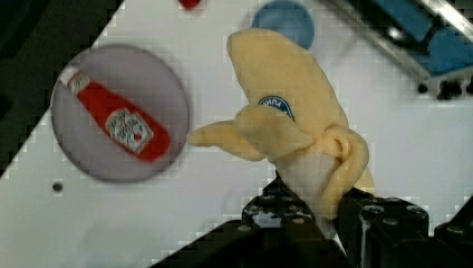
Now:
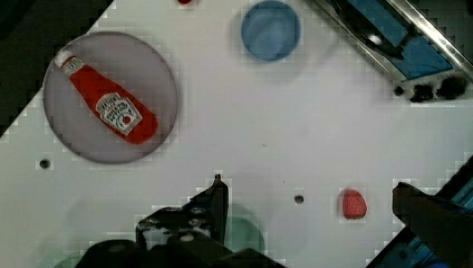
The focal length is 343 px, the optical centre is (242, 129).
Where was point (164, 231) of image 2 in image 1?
on the gripper
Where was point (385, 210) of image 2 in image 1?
hidden
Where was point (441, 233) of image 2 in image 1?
on the gripper
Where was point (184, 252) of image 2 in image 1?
on the gripper
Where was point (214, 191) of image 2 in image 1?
on the gripper
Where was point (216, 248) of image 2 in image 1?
on the gripper
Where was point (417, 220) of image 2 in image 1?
on the gripper
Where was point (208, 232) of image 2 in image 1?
on the gripper
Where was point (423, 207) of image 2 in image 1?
on the gripper
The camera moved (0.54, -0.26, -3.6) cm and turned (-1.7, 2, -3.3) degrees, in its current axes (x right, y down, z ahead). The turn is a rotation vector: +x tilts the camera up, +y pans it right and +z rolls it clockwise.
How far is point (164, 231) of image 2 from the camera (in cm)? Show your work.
Same point in image 1: it moves with the camera, so can't triangulate
Depth by eye: about 10.3 cm
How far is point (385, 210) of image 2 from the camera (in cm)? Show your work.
Same point in image 1: hidden, so can't triangulate
Depth by eye: about 59.4 cm
